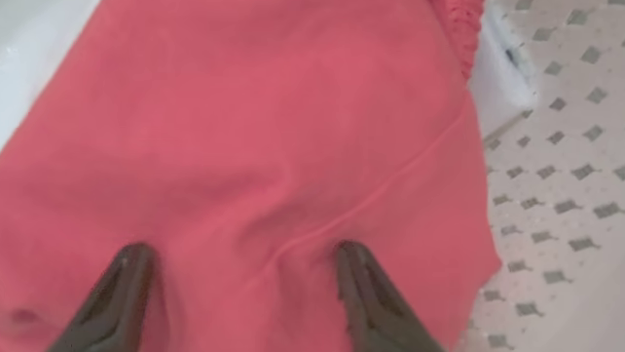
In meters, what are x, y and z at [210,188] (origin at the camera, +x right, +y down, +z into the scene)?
(-0.022, 0.003, 0.101)

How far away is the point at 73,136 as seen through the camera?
97 millimetres

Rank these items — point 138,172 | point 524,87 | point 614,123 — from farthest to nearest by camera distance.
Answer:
point 524,87 > point 614,123 > point 138,172

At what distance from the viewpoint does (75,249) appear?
0.339 feet

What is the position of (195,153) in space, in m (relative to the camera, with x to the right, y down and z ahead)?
(-0.025, -0.005, 0.100)

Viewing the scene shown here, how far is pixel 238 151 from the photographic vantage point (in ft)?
0.33

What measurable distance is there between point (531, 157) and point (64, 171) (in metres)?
0.15

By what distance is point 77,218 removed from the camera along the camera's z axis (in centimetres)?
10.3

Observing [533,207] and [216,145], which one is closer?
[216,145]

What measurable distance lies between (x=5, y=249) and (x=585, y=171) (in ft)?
0.54

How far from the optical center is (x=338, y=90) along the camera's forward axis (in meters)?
0.11

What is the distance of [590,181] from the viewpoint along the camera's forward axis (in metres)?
0.15

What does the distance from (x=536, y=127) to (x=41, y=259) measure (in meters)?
0.17

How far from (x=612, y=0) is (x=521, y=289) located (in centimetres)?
9.0

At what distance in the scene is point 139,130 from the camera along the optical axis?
10.0 centimetres

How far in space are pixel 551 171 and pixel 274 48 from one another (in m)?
0.11

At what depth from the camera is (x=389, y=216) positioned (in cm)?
11.4

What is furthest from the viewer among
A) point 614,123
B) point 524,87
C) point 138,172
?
point 524,87

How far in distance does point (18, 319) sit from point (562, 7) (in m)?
0.18

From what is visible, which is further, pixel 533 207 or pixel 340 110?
pixel 533 207

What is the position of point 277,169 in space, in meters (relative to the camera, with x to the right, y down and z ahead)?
(-0.008, -0.002, 0.100)

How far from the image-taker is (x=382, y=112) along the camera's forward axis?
110 millimetres

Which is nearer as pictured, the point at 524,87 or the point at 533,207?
the point at 533,207
